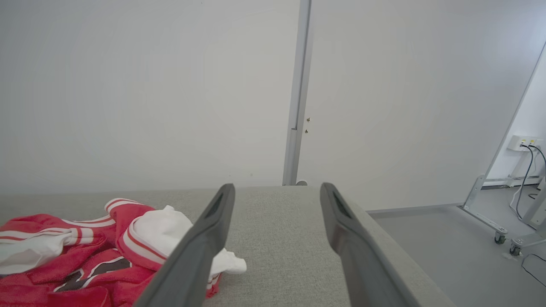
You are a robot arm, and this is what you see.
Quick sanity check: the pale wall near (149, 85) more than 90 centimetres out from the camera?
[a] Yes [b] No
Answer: b
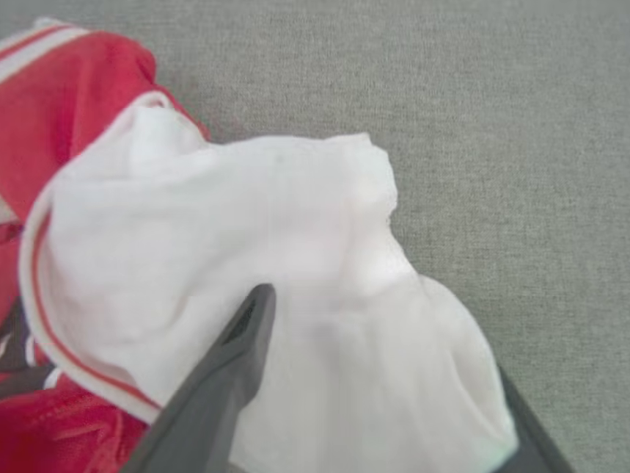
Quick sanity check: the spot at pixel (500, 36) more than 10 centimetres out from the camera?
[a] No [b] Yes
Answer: b
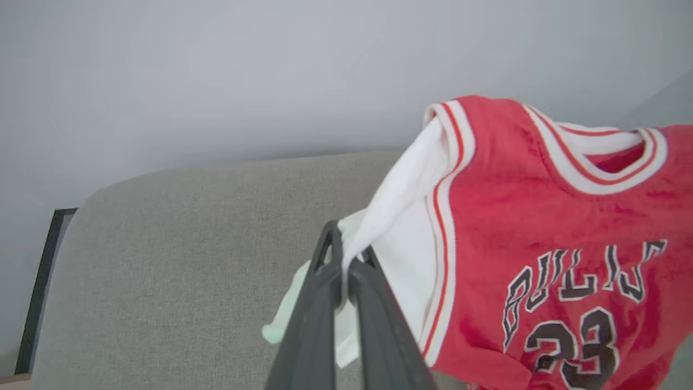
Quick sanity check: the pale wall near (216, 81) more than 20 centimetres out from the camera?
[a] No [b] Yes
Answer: b
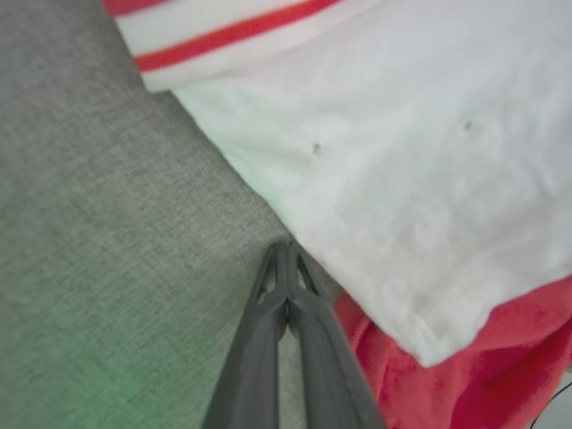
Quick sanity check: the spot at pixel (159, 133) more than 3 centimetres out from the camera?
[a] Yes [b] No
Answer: a
